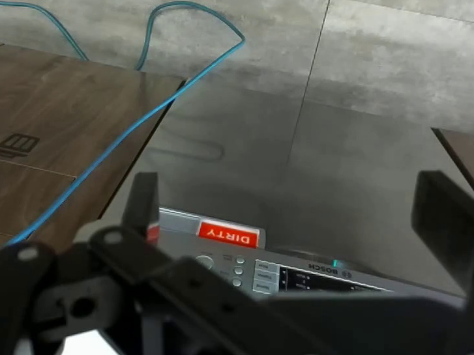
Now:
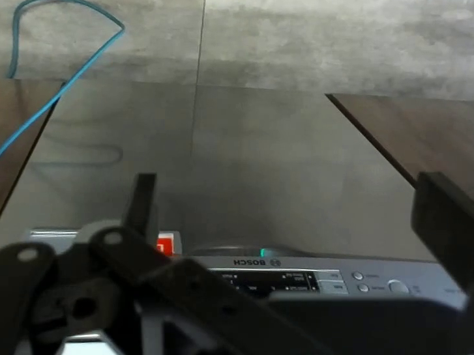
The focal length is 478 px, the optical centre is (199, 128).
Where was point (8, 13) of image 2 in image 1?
[146, 13]
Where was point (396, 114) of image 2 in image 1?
out of view
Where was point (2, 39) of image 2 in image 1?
[137, 35]
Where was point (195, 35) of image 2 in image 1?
[310, 53]
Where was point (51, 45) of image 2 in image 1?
[176, 46]
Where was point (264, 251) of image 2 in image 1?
[336, 262]
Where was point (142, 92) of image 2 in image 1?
[251, 99]
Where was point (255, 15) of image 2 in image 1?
[372, 41]
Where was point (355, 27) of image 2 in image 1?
out of view
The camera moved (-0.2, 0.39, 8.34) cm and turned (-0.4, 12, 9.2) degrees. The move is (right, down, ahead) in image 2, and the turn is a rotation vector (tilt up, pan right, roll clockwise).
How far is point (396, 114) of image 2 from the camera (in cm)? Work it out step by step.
Same point in image 1: out of view, so can't triangulate
Depth ≈ 98.3 cm
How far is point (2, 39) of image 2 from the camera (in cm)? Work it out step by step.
Same point in image 1: (137, 35)
Lens distortion: small
Without the rotation = (137, 35) rotated by (0.4, -12, -9.2) degrees = (15, 46)
Parallax in x = 15 − 2 = 13 px
Pixels from centre = 15 − 199 = -184 px
Depth = (focal length × move right − pixels from centre × move ahead) / parallax = (478 × (-0.2) − (-184) × 8.34) / 13 = (-95.6 − (-1534.56)) / 13 = 1438.96 / 13 = 110.7 cm
